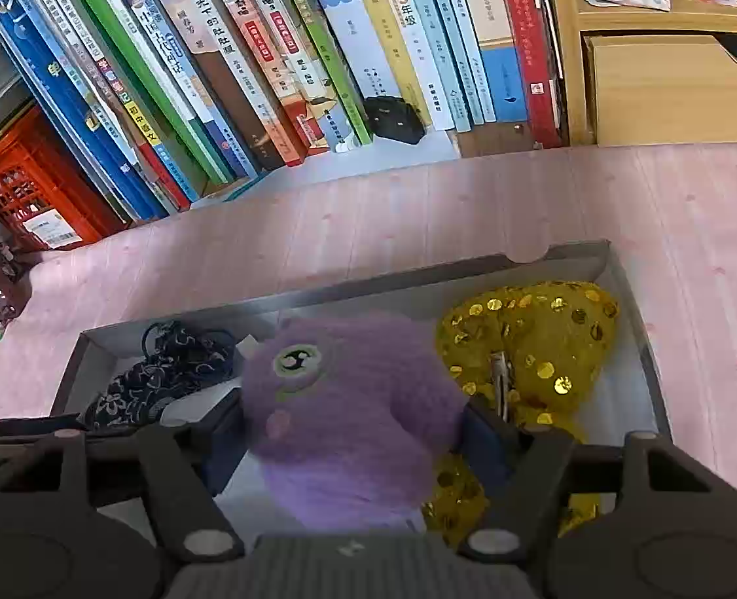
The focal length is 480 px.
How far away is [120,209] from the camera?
37.9 centimetres

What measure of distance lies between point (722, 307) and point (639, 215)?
68 millimetres

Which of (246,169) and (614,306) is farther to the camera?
(246,169)

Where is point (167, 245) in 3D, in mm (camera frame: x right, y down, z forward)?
(-150, -40, 344)

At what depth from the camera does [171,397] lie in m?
0.209

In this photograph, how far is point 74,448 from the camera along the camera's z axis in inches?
2.95

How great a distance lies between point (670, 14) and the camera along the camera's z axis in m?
0.186

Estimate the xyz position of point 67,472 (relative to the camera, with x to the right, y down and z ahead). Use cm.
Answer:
(-5.0, 3.0, 6.7)

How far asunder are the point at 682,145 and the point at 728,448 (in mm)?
181

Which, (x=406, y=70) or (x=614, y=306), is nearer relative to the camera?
(x=614, y=306)

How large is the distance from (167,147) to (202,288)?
12.2 centimetres

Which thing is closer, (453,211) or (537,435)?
(537,435)

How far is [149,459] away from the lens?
3.06 inches

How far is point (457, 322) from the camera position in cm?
19.2

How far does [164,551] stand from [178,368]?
17.6 centimetres

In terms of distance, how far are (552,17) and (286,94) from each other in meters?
0.188

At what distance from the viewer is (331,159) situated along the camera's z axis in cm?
35.2

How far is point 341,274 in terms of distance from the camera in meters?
0.271

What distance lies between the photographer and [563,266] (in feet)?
0.645

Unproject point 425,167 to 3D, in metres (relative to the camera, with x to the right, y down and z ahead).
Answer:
(0.037, -0.083, 0.301)

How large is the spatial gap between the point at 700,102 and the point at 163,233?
14.93 inches

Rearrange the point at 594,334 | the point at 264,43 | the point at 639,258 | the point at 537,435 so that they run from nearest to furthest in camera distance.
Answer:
the point at 537,435 < the point at 594,334 < the point at 639,258 < the point at 264,43

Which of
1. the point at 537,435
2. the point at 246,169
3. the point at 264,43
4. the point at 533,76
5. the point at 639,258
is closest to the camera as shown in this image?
the point at 537,435
